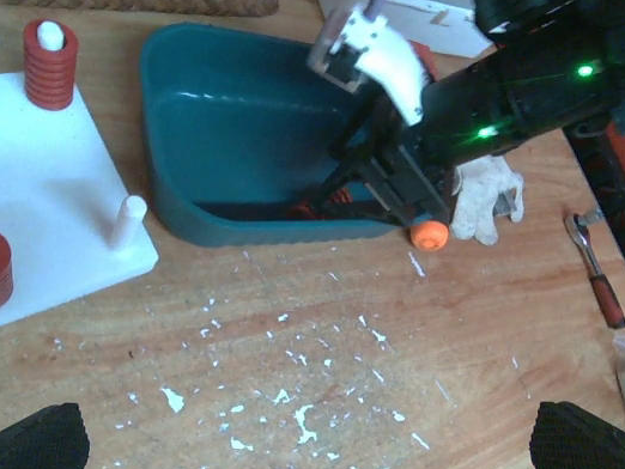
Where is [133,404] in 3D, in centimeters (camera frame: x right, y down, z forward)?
(-11.1, 10.6, 28.1)

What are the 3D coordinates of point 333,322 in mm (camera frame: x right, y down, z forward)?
(17, 71, 376)

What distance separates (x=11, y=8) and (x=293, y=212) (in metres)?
0.263

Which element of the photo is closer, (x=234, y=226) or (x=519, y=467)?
(x=234, y=226)

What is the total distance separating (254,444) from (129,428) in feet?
0.269

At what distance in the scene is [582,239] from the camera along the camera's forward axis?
59.1 centimetres

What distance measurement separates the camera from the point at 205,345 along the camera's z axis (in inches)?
12.55

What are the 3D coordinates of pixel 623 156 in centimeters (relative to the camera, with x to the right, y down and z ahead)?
(47.3, -11.9, 71.9)

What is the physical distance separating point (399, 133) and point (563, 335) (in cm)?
35.9

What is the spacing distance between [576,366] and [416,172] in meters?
0.355

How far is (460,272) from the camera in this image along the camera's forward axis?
0.472 m

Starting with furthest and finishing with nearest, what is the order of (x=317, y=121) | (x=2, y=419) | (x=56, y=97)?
1. (x=317, y=121)
2. (x=56, y=97)
3. (x=2, y=419)

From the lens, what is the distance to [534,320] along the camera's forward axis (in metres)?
0.498

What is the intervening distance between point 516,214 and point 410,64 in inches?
12.47

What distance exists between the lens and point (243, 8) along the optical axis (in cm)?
44.0

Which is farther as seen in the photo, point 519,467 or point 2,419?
point 519,467

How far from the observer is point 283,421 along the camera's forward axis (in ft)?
1.059

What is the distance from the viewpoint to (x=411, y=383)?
1.273 feet

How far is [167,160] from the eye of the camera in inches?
14.11

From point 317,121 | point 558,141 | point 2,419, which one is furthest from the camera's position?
point 558,141

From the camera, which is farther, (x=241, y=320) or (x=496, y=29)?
(x=241, y=320)

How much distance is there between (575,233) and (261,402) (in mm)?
474

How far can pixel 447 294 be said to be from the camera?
0.451 m
